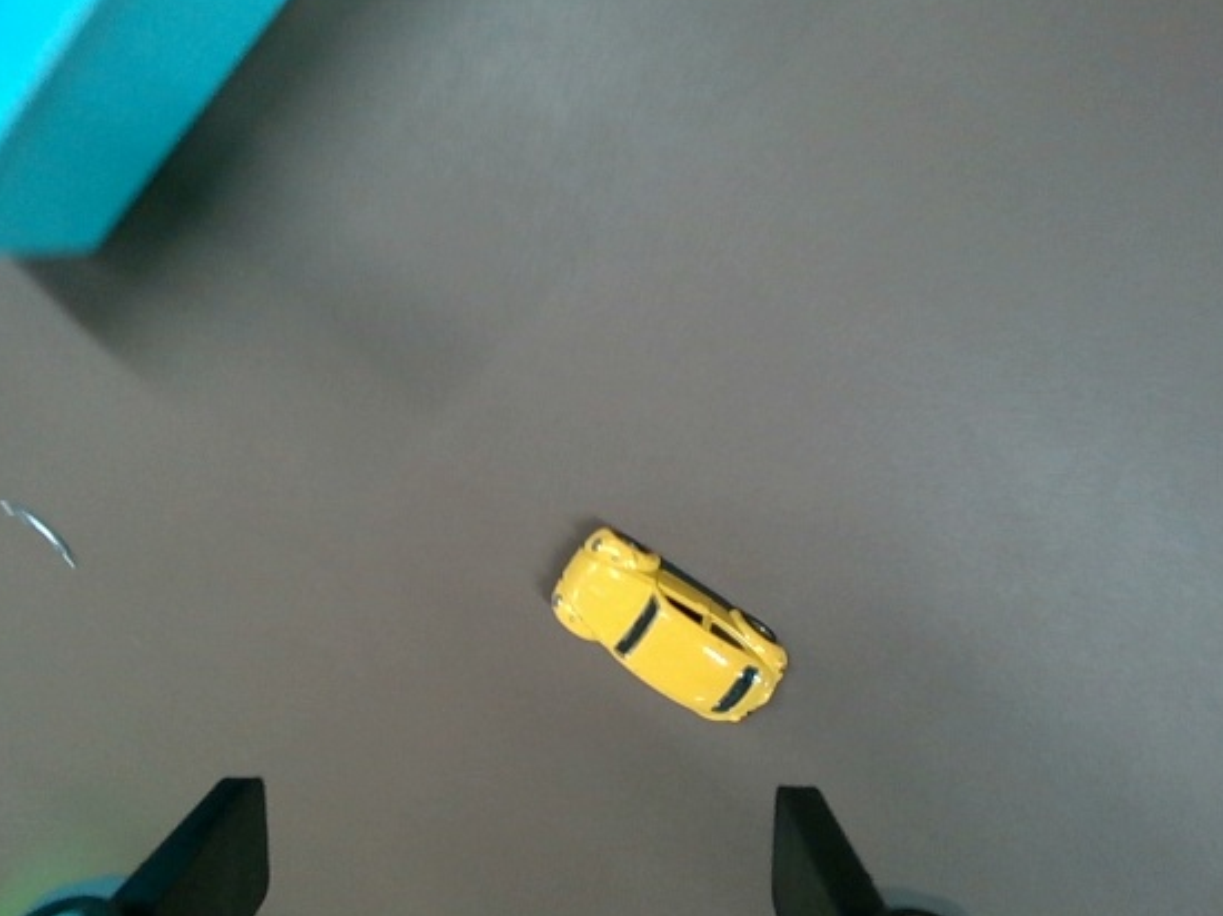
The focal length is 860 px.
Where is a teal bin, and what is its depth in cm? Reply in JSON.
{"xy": [27, 92], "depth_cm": 27.3}
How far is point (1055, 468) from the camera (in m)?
0.360
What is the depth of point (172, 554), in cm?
41.7
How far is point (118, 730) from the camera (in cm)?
44.4
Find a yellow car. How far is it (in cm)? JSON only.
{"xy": [681, 636], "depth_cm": 36.2}
